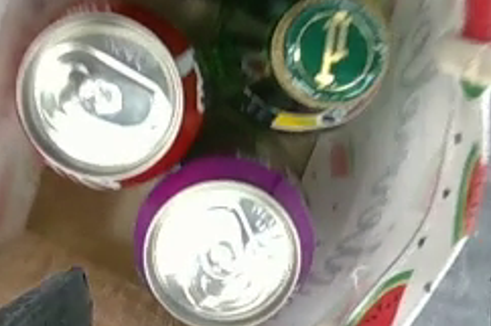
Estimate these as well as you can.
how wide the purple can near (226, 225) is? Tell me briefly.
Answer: 6.1cm wide.
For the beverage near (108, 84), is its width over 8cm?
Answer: No.
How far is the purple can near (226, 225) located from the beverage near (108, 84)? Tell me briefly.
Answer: 6.1cm or so.
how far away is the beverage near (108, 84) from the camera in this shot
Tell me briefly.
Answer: Roughly 25.8cm.
